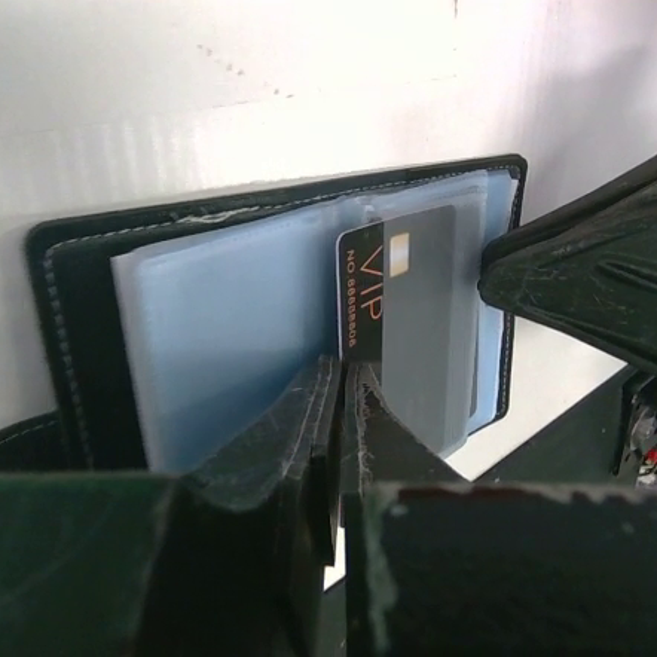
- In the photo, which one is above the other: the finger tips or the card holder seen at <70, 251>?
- the card holder seen at <70, 251>
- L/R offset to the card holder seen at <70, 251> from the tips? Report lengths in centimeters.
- left 5.2 cm
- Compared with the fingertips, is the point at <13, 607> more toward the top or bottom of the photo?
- bottom
